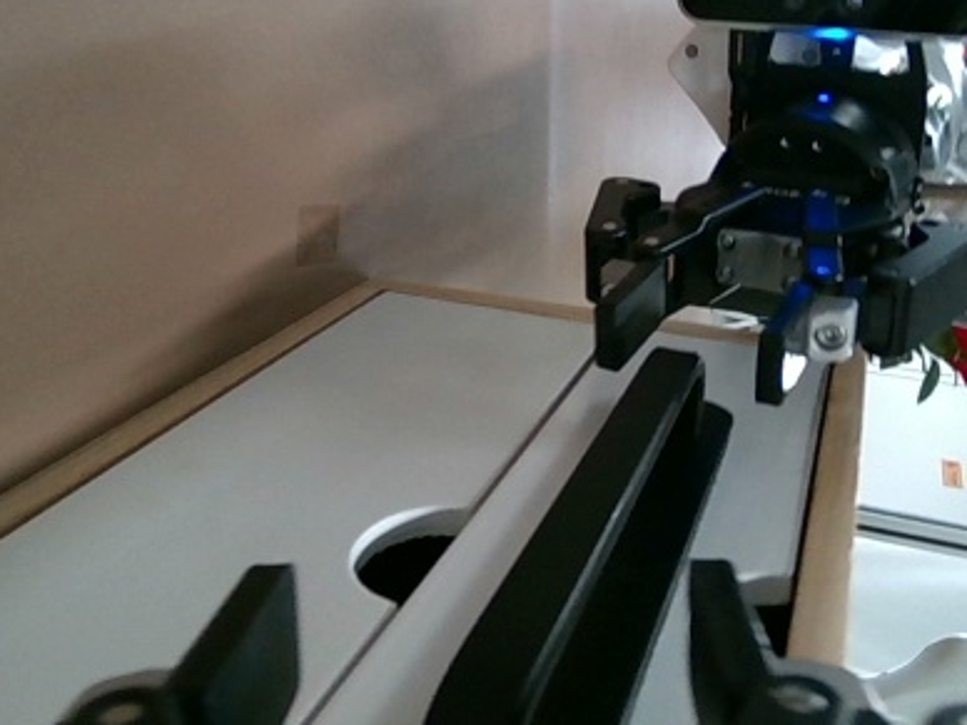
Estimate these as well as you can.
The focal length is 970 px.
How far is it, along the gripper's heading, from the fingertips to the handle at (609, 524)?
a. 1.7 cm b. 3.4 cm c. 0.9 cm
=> b
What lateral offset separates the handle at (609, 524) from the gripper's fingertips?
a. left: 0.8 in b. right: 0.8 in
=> b
